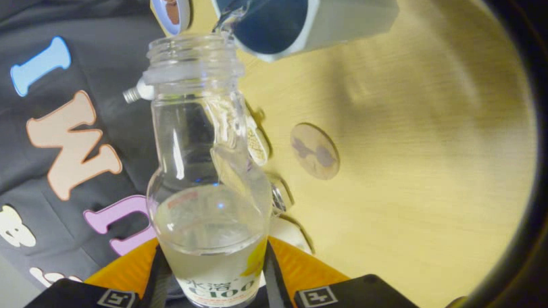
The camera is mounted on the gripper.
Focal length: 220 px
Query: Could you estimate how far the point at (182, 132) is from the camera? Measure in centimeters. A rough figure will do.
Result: 8 centimeters
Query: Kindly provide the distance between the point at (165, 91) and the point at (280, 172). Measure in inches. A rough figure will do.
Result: 15 inches
